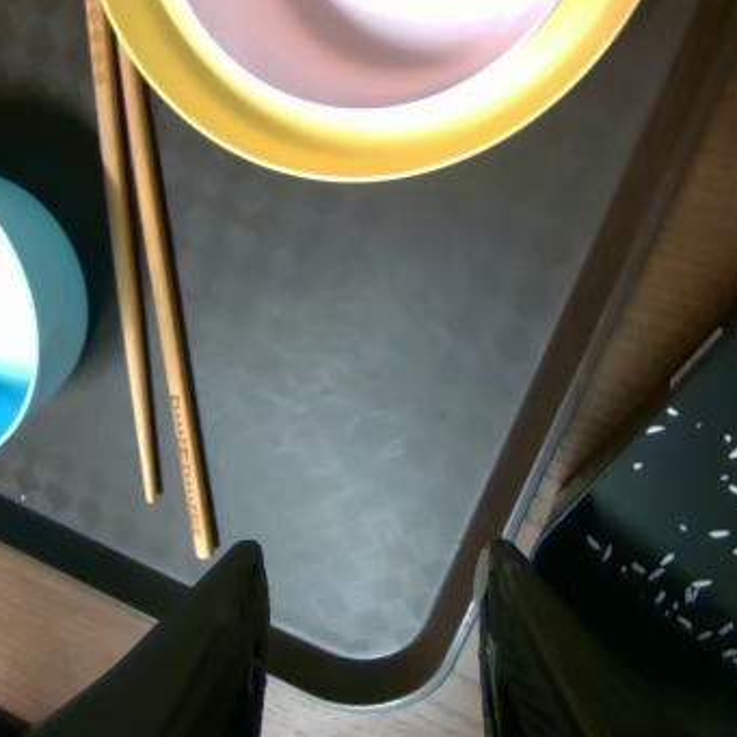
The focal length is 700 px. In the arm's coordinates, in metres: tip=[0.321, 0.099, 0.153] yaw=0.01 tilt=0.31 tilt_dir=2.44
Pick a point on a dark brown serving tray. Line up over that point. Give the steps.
Dark brown serving tray: pixel (403, 303)
Spot straight below the gripper: (475, 342)
Gap right in the image ≈ -0.026 m
Gap up in the image ≈ 0.013 m
Image right, in the arm's axes = (cos(yaw), sin(yaw)) = (cos(0.01), sin(0.01)) = (1.000, 0.010)
Image up, in the arm's axes = (-sin(yaw), cos(yaw)) = (-0.010, 1.000)
Move = gap right × image right + gap up × image up = -0.026 × (1.000, 0.010) + 0.013 × (-0.010, 1.000) = (-0.026, 0.013) m
New position = tip + move = (0.321, 0.099) + (-0.026, 0.013) = (0.295, 0.112) m
Length of the move = √((-0.026)² + 0.013²) = 0.029 m
Lined up before moving (within 0.02 m)? 0.029 ≥ 0.02, so no
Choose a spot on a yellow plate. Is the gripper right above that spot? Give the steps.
Yellow plate: pixel (331, 143)
Spot straight below the gripper: (475, 342)
Gap right in the image ≈ -0.048 m
Gap up in the image ≈ 0.068 m
Image right, in the arm's axes = (cos(yaw), sin(yaw)) = (cos(0.01), sin(0.01)) = (1.000, 0.010)
Image up, in the arm's axes = (-sin(yaw), cos(yaw)) = (-0.010, 1.000)
Move = gap right × image right + gap up × image up = -0.048 × (1.000, 0.010) + 0.068 × (-0.010, 1.000) = (-0.049, 0.068) m
New position = tip + move = (0.321, 0.099) + (-0.049, 0.068) = (0.272, 0.167) m
Length of the move = √((-0.049)² + 0.068²) = 0.084 m
Lined up (within 0.02 m)? 0.084 ≥ 0.02, so no
